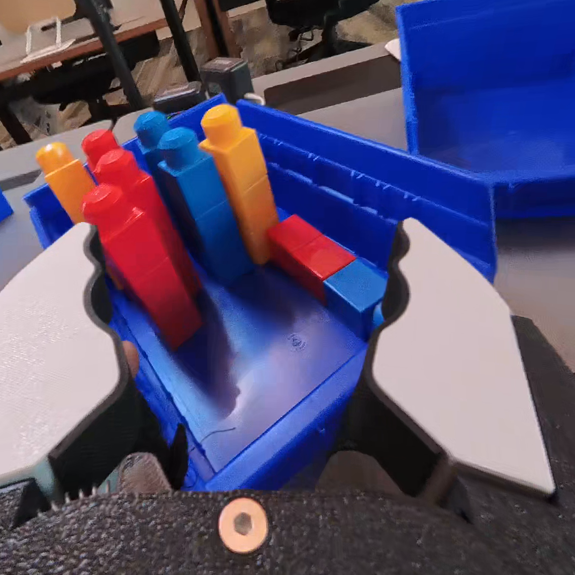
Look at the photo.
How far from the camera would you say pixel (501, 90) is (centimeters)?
about 47.7 centimetres
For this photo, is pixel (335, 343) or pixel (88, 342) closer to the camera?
pixel (88, 342)
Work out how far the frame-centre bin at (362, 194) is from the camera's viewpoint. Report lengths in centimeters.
about 29.6 centimetres
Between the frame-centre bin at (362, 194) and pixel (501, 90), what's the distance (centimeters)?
about 30.9 centimetres
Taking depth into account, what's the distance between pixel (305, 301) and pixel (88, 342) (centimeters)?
about 24.3 centimetres
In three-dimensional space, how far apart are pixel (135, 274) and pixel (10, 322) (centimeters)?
about 17.5 centimetres
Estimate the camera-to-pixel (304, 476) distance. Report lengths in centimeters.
about 23.9 centimetres
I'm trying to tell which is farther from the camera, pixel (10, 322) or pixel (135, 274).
pixel (135, 274)
